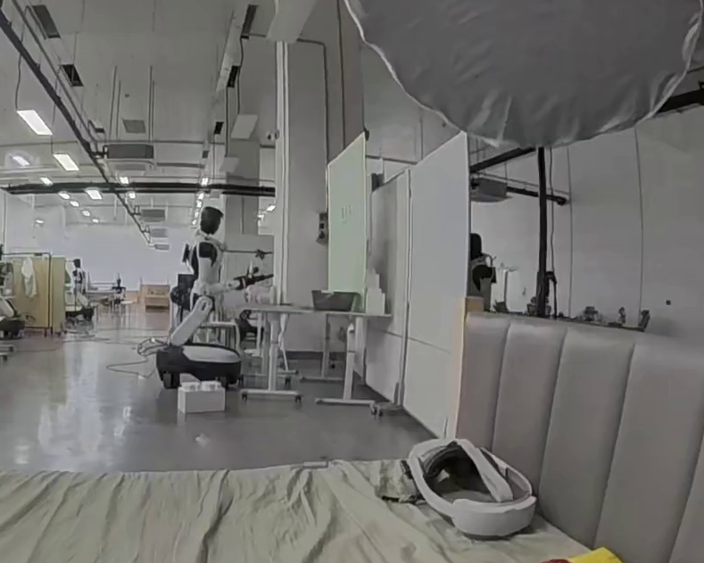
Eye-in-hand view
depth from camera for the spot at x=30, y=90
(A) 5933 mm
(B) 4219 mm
A
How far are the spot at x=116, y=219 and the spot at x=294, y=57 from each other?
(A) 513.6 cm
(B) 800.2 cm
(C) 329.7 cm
C
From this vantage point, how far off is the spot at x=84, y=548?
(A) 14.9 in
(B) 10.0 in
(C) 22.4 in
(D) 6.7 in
C
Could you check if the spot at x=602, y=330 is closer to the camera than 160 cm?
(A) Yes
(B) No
A
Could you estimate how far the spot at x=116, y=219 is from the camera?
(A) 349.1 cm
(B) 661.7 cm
B
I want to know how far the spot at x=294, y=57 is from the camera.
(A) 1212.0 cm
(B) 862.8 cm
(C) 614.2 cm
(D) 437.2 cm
C
